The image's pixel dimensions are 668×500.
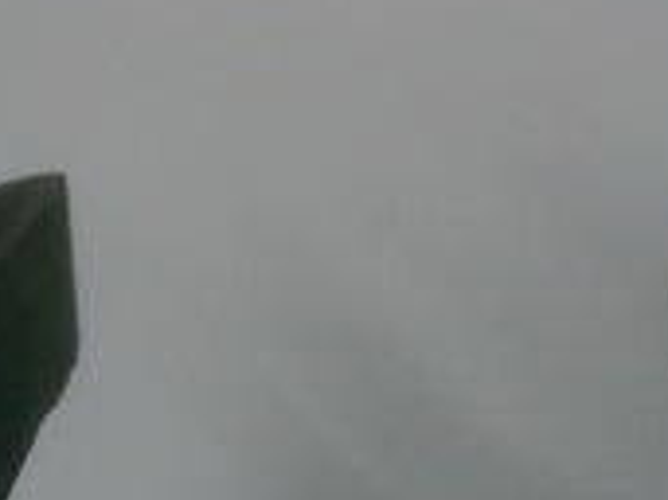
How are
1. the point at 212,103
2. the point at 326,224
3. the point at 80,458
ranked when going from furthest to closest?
the point at 212,103 > the point at 326,224 > the point at 80,458

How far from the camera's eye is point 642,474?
0.180 metres

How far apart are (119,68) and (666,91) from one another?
153 mm

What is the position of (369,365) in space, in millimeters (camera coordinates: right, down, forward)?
(8, 25, 193)

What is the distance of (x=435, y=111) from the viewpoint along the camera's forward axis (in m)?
0.229

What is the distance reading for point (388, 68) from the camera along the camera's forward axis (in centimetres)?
23.8

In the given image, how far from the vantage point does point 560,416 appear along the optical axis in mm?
187

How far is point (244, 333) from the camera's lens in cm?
19.8

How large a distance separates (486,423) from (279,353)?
0.047m

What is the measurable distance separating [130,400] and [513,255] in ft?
0.311

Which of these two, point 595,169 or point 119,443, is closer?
point 119,443

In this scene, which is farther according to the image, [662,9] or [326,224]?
[662,9]

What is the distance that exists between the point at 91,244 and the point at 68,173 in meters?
0.023

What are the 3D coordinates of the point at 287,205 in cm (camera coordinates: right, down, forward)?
(-1.2, -1.2, 21.5)

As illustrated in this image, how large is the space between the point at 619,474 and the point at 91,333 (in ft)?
0.389

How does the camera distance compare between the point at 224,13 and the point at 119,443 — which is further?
the point at 224,13

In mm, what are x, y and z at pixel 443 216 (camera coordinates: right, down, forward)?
(27, -9, 212)

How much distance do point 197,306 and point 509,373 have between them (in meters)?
0.073

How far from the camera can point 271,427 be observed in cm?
18.7

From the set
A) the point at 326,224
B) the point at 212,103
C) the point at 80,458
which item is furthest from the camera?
the point at 212,103

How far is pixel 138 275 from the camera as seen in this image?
206mm

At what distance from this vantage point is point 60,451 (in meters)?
0.185

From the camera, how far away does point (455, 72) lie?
0.236m
